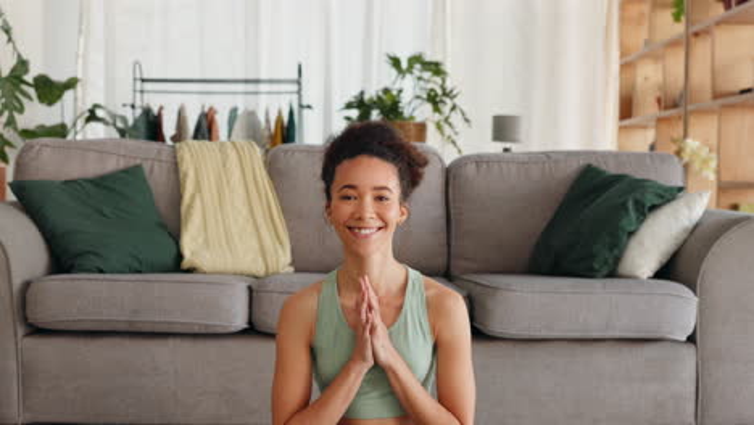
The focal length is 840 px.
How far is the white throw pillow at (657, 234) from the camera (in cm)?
268.9
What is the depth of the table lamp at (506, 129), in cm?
559.4
